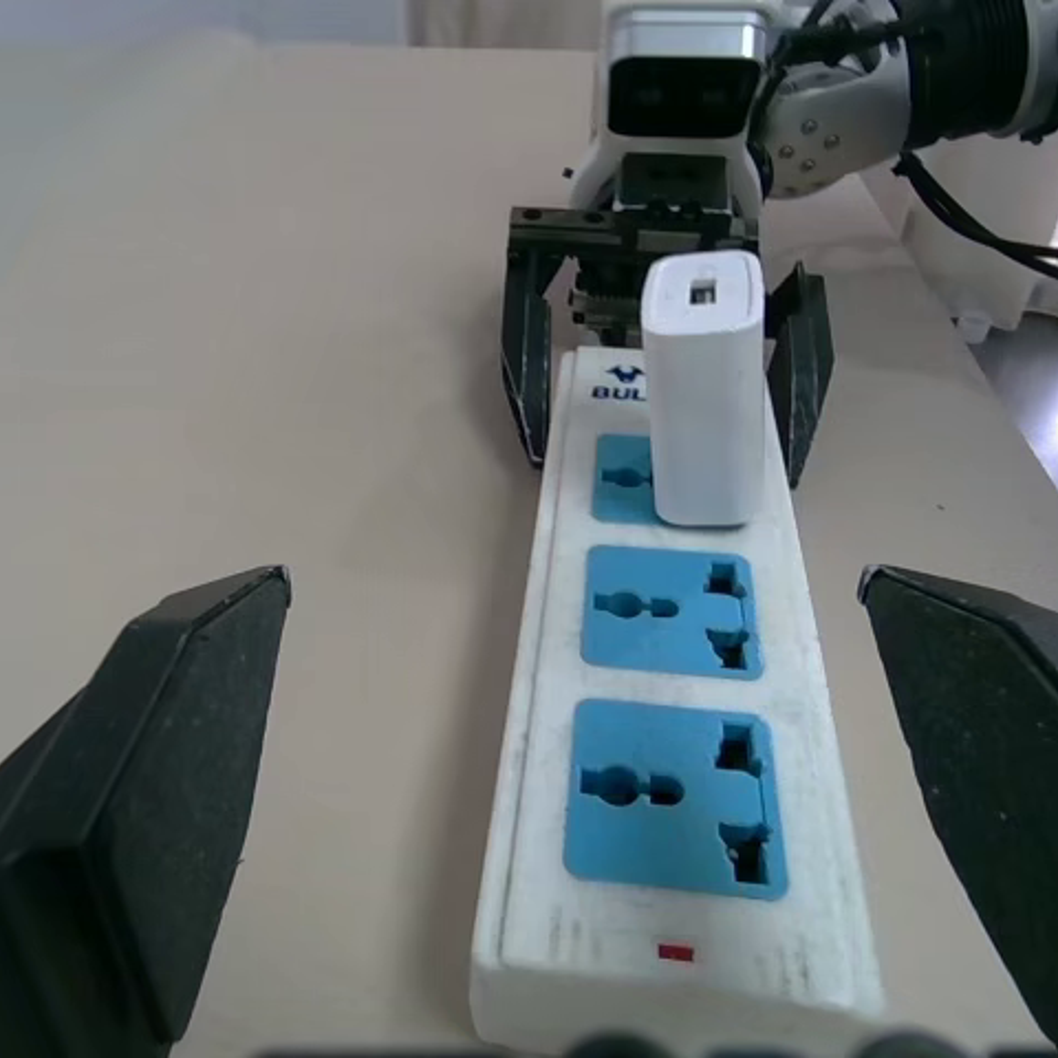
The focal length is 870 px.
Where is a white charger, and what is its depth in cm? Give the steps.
Location: (704, 298)
Endpoints: (703, 254), (703, 525)
Size in pixels = 525 − 254 = 271 px
Physical size ≈ 5.7 cm
Depth = focal length × physical size ÷ size in pixels = 870 × 5.7 ÷ 271 = 18.3 cm
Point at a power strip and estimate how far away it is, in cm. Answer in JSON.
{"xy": [675, 882], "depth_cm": 13.0}
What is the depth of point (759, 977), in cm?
12.1
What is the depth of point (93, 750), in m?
0.064
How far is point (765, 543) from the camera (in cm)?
18.6
